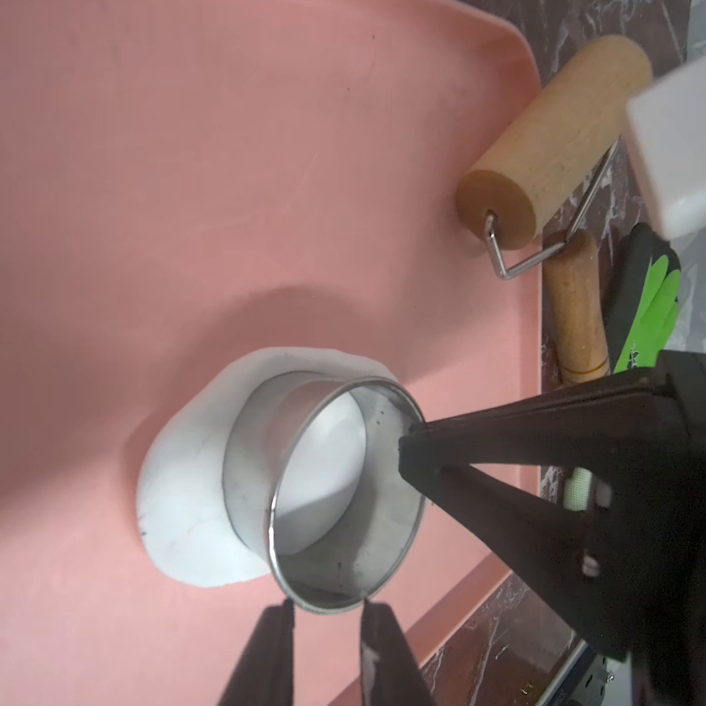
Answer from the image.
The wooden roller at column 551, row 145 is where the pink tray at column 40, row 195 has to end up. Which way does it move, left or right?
right
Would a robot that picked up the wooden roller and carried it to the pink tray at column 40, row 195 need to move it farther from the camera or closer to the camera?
closer
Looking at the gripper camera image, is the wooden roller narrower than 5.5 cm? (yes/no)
yes
